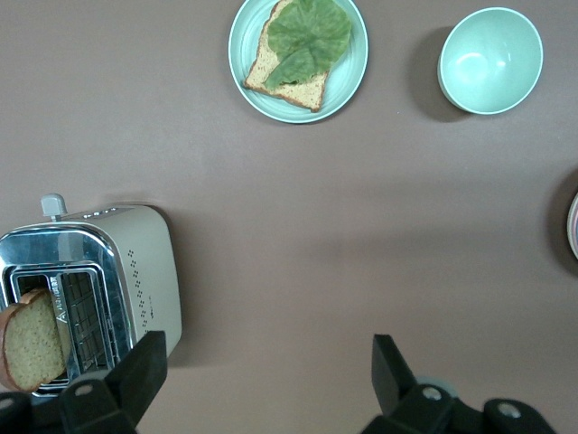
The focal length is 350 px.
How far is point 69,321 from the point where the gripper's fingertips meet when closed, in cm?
36.4

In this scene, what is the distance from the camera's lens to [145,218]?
498 millimetres

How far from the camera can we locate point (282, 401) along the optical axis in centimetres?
61.4

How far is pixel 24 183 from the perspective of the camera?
559 millimetres

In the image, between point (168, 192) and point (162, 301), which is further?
point (168, 192)

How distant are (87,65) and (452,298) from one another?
681mm

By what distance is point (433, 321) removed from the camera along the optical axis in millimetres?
582

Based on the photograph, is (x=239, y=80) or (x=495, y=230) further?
(x=495, y=230)

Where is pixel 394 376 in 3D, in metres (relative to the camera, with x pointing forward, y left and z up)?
(0.117, -0.035, -0.052)

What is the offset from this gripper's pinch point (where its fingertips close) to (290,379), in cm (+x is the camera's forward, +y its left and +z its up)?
(44.2, -0.8, -21.3)

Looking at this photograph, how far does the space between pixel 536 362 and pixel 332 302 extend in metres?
0.362

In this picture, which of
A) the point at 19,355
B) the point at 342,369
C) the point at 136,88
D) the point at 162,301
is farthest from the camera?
the point at 342,369

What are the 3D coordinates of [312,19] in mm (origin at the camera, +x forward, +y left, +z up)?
(482, -29, 279)

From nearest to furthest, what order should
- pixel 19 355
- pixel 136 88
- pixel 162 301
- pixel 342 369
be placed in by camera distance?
1. pixel 19 355
2. pixel 162 301
3. pixel 136 88
4. pixel 342 369

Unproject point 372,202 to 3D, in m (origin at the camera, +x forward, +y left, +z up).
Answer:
(0.551, -0.127, 0.030)

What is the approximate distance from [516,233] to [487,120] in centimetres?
18.5

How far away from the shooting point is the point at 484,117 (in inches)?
20.63

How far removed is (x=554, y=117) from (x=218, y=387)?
2.284 ft

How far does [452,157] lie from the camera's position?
53.6 centimetres

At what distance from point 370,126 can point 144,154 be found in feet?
1.161

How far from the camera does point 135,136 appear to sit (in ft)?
1.777

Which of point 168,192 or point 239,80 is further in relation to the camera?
point 168,192

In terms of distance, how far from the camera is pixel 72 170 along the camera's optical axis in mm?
553

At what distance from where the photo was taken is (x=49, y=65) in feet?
1.728

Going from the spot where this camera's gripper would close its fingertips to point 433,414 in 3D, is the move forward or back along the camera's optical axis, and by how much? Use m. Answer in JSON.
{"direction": "back", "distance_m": 0.067}

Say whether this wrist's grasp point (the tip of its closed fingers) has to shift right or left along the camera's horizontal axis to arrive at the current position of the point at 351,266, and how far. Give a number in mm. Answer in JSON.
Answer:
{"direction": "right", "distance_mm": 108}

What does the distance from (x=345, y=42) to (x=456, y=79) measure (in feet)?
0.562
